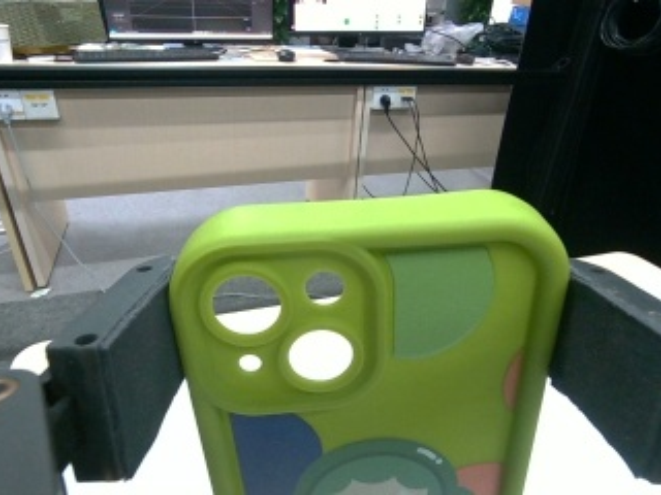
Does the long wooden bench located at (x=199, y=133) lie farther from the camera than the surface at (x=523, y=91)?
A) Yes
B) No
A)
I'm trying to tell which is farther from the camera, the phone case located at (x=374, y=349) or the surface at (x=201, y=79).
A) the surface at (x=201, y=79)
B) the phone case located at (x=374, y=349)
A)
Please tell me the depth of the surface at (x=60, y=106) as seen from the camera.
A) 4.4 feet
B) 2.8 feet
A)
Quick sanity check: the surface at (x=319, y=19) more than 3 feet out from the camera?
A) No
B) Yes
B)
